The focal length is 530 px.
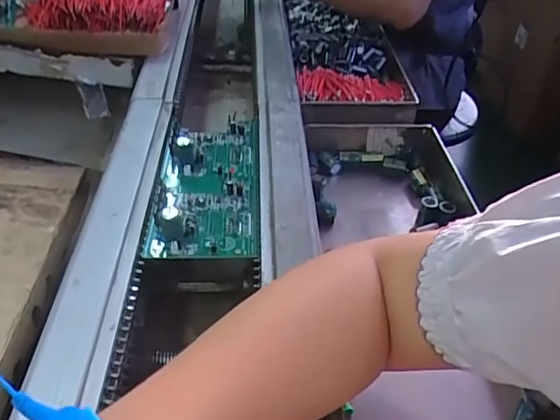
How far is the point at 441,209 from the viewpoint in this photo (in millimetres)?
534

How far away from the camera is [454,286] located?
0.859 feet

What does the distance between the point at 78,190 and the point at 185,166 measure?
11.4 cm

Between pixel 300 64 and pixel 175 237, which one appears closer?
pixel 175 237

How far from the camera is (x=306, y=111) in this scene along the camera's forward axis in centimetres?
63.1

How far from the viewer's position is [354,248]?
342 mm

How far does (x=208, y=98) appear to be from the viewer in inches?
34.96

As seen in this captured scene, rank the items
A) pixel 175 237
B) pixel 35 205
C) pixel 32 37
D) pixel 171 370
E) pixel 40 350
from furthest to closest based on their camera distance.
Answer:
1. pixel 32 37
2. pixel 35 205
3. pixel 175 237
4. pixel 40 350
5. pixel 171 370

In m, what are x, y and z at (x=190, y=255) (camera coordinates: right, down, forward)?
(-0.075, 0.038, 0.438)

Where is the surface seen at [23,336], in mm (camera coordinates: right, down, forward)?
(-192, 94, 393)

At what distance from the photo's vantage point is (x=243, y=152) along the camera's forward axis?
1.822 feet

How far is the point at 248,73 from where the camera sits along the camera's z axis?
89.2cm

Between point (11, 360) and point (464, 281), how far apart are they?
0.31 metres

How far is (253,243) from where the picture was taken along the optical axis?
45.1 centimetres

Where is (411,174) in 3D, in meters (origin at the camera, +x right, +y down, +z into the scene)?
(0.149, -0.040, 0.595)

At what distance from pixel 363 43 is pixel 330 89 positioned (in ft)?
0.52

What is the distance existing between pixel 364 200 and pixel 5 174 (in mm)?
374

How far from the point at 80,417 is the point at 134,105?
18.10 inches

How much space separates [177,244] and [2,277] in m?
0.14

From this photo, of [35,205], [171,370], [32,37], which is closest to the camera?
[171,370]

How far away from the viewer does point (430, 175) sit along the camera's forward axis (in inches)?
23.37

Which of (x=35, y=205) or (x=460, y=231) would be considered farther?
(x=35, y=205)
